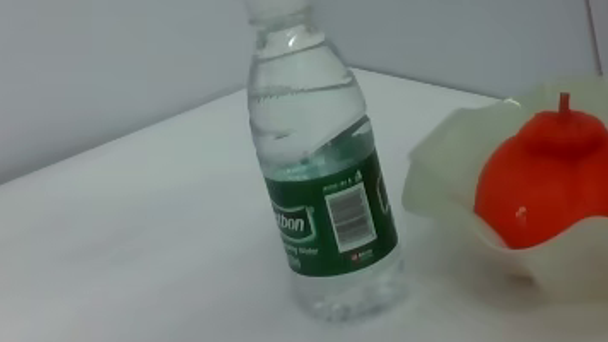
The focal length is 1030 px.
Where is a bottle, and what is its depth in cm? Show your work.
Position in the image: (308, 108)
Edge pixels: (260, 160), (371, 132)
Apparent size = sqrt((371 - 260)^2 + (160 - 132)^2) = 114 px
Real size: about 5.8 cm
Depth = focal length * real size / apparent size = 1030 * 5.8 / 114 = 52.4 cm
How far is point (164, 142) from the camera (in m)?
0.912
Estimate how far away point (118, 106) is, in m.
0.972
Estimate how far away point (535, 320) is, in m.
0.496
